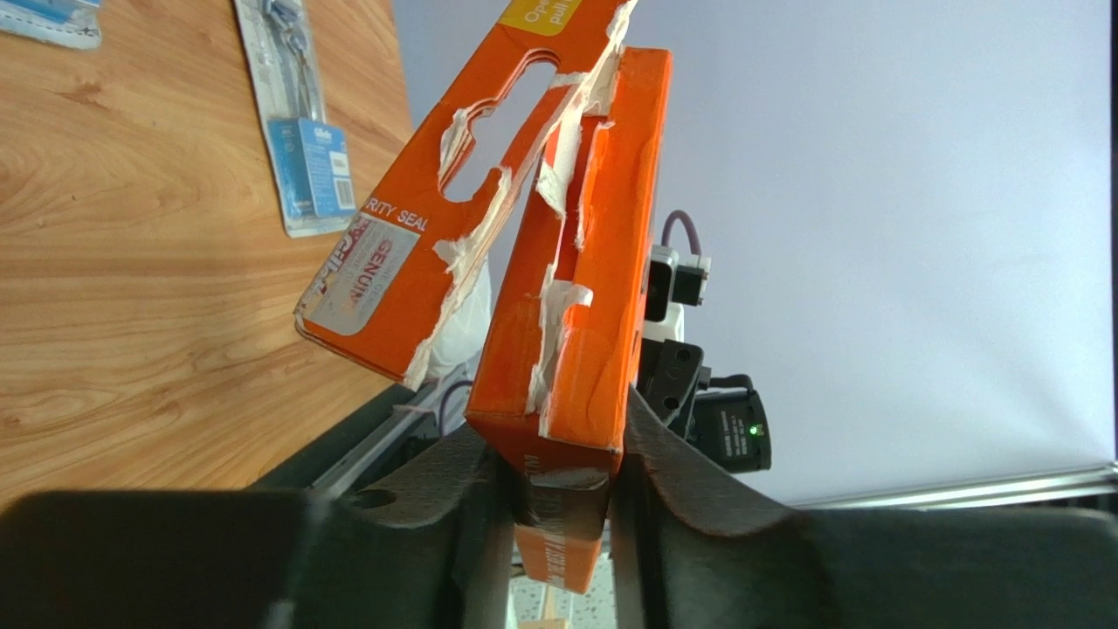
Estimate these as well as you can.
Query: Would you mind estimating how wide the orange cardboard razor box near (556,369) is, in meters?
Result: 0.024 m
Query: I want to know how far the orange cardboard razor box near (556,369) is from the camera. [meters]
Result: 0.089 m
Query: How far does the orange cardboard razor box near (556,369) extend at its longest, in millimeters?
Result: 114 mm
